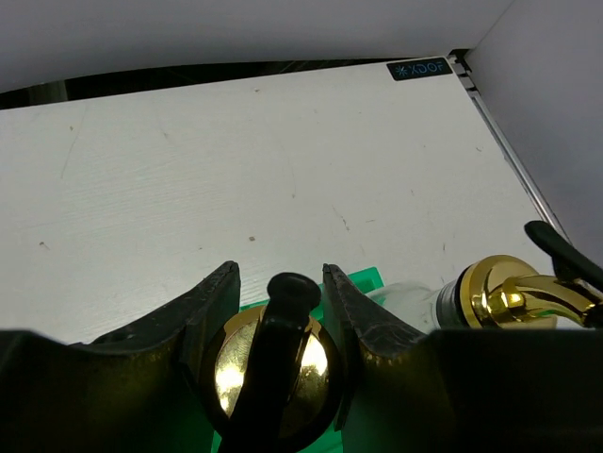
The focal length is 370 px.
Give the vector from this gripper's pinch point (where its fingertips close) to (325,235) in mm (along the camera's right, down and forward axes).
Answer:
(41, -10, 277)

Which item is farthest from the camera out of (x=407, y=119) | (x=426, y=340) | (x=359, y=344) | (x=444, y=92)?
(x=444, y=92)

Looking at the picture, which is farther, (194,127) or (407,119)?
(407,119)

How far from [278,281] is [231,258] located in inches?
11.46

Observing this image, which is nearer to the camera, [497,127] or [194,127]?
[194,127]

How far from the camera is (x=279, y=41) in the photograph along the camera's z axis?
0.492 metres

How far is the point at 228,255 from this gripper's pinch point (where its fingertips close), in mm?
254

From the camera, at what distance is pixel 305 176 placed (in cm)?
45.0

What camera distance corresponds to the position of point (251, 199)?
425mm

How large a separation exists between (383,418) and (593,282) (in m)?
0.082

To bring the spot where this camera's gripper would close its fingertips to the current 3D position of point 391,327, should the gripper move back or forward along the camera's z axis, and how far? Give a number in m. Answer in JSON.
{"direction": "back", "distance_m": 0.067}

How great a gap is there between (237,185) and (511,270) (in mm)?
335

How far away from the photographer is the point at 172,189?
1.345 feet

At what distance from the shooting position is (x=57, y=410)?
41 mm

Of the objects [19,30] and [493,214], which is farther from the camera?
[493,214]

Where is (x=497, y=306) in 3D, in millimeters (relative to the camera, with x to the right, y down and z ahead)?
(69, 26, 126)

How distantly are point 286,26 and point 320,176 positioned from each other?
7.88 inches

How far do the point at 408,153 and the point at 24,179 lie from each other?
17.80 inches

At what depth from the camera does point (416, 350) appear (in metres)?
0.041

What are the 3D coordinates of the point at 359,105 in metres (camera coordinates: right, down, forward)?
(0.090, -0.172, 0.510)

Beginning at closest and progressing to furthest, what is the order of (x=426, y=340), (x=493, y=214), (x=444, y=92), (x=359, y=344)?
(x=426, y=340), (x=359, y=344), (x=493, y=214), (x=444, y=92)

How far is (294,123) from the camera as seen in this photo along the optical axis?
0.476m

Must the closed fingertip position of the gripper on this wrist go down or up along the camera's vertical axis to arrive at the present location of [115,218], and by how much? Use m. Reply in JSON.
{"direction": "up", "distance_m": 0.029}

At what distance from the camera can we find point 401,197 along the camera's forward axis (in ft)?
1.530

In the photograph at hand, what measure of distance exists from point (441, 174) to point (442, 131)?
0.236 feet

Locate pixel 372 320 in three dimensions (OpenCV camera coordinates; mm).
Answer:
(18, 21, 87)

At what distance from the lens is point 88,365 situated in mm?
44
